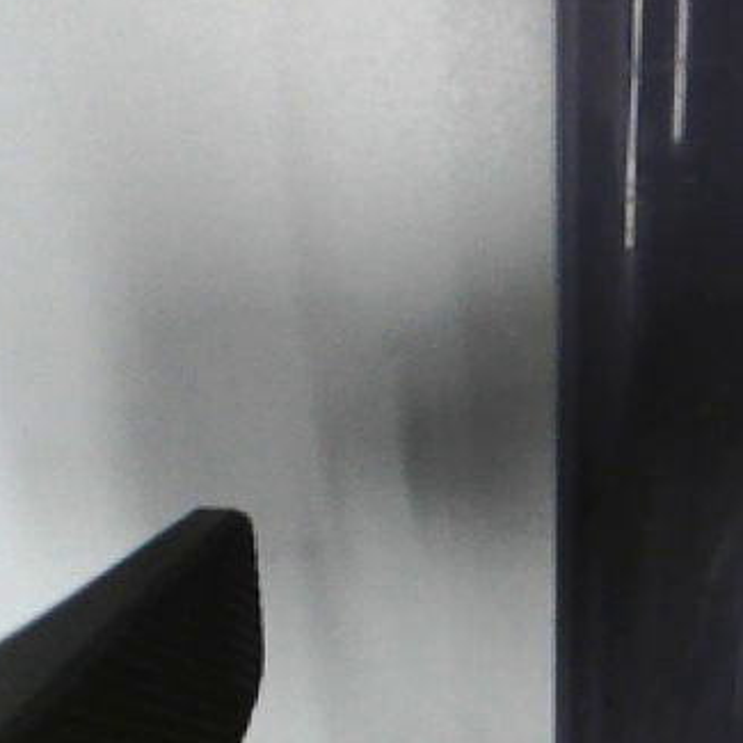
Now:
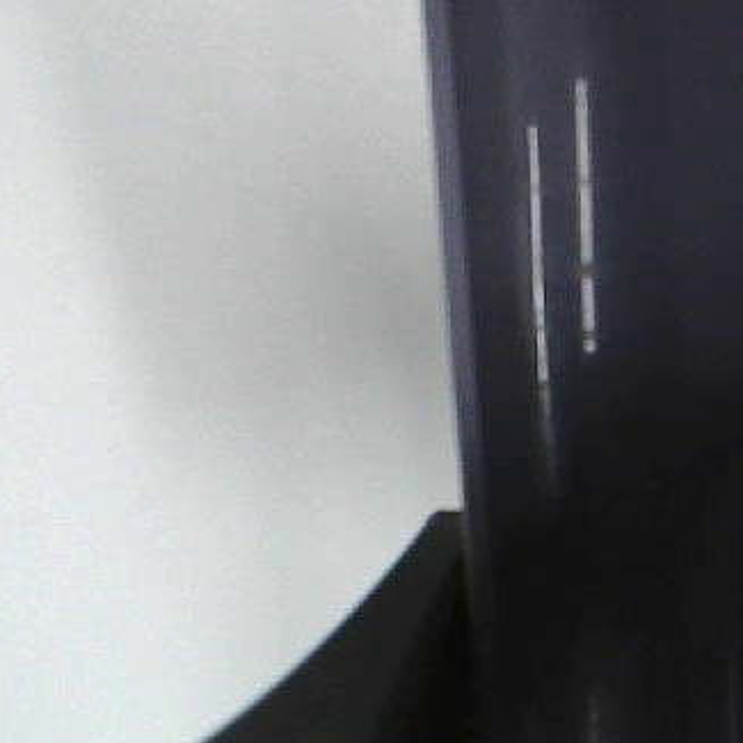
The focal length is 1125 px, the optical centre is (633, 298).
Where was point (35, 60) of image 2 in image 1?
out of view
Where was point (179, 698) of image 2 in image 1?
out of view
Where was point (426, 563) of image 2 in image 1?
on the gripper
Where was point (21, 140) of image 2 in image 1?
out of view
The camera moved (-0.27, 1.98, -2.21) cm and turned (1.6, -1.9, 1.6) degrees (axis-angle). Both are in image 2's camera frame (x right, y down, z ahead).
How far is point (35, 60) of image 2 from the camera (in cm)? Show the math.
Same point in image 1: out of view, so can't triangulate
Depth by eye ≈ 14.8 cm
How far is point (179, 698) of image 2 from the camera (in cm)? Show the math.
Same point in image 1: out of view, so can't triangulate
Depth by eye ≈ 18.0 cm
